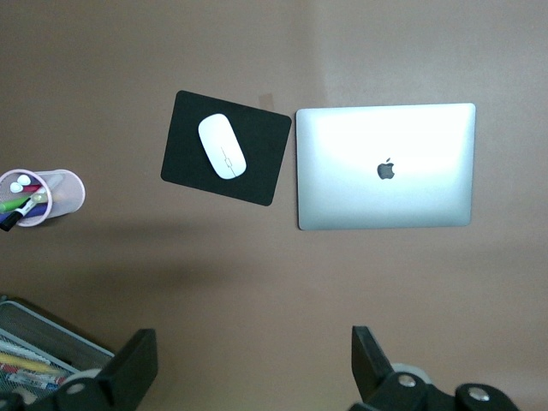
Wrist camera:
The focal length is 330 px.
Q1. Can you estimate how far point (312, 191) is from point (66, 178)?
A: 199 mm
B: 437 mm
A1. B: 437 mm

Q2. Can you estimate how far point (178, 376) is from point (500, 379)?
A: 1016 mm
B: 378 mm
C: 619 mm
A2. C: 619 mm

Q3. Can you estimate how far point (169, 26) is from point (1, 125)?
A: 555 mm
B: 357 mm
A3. B: 357 mm

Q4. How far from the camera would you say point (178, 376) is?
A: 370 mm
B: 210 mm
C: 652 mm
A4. C: 652 mm

